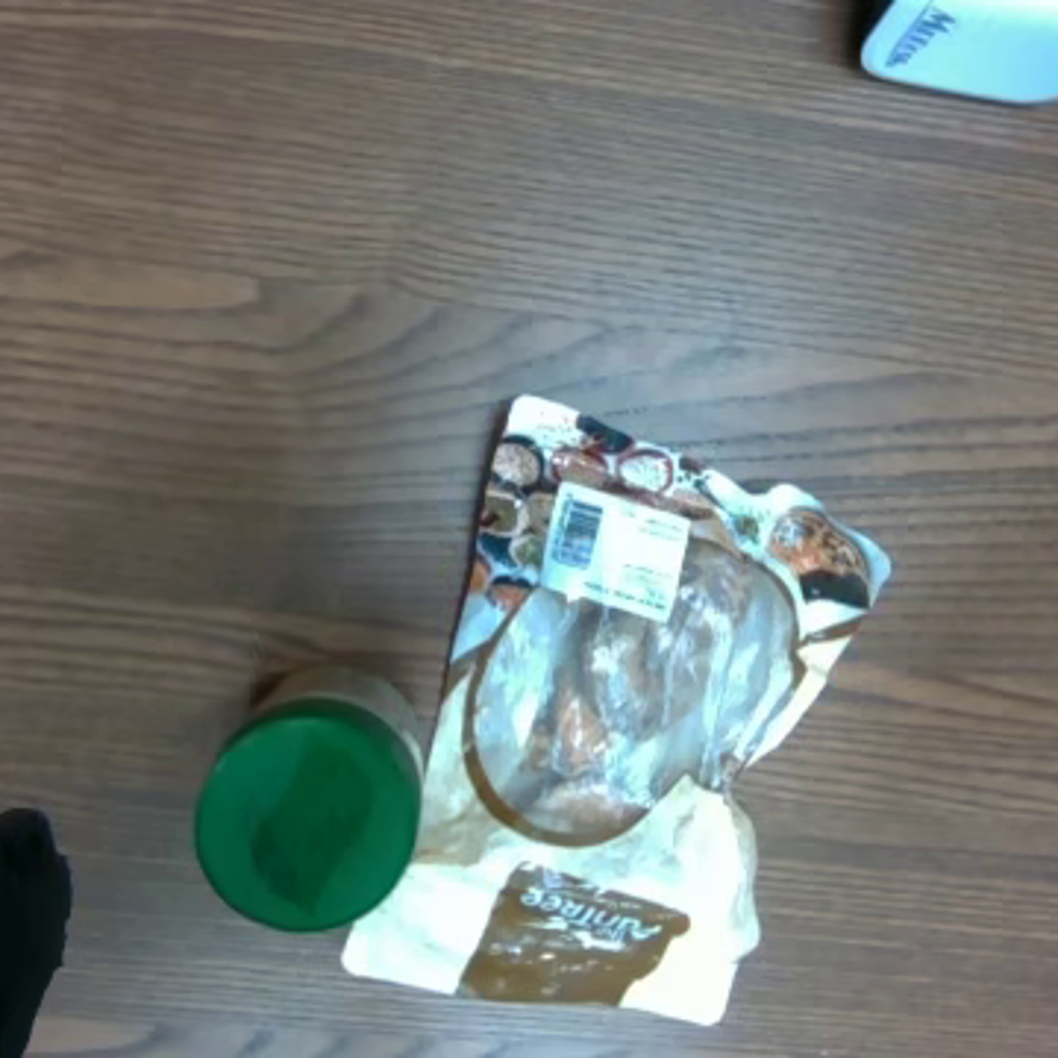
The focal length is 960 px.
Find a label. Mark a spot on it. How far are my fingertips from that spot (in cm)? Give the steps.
Where the fingertips would meet: pixel (528, 868), depth ≈ 9.5 cm
Label: pixel (612, 542), depth ≈ 34.0 cm
Ahead = object depth - fingertip depth = 34.0 - 9.5 = 24.5 cm
Right of the fingertips ≈ 2.8 cm
Down from the fingertips ≈ -3.0 cm
Distance = sqrt(ahead^2 + right^2 + down^2) = sqrt(24.5^2 + 2.8^2 + (-3.0)^2) = 24.8 cm
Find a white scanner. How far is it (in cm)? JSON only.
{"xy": [991, 48], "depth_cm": 34.4}
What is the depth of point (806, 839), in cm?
38.5
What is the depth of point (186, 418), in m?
0.353
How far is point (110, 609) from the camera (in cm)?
35.3
